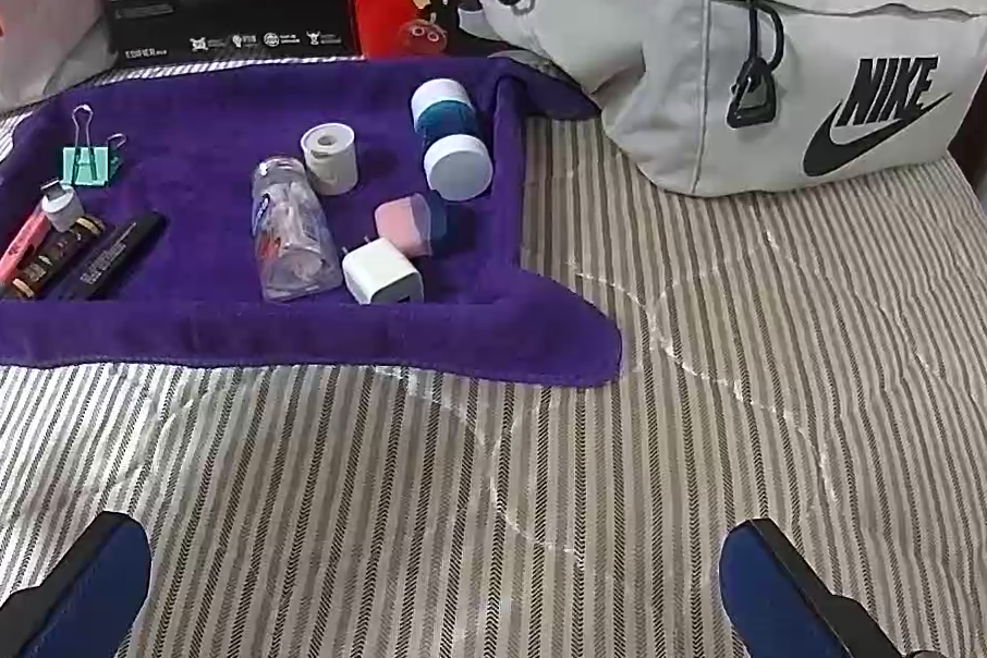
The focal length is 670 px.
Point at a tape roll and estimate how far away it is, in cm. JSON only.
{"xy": [331, 155], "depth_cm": 35.1}
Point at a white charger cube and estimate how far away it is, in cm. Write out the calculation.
Location: (382, 272)
Opposite edges: (343, 276), (416, 268)
Size in pixels = sqrt((416 - 343)**2 + (276 - 268)**2) = 73 px
Real size ~ 3.4 cm
Distance from the camera = focal length * real size / size in pixels = 670 * 3.4 / 73 = 31.2 cm
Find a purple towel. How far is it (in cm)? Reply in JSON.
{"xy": [228, 338], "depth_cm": 29.0}
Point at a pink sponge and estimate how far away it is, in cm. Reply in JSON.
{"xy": [404, 223], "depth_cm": 33.0}
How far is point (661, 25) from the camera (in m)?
0.292
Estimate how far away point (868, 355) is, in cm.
29.2
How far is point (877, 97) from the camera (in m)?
0.308
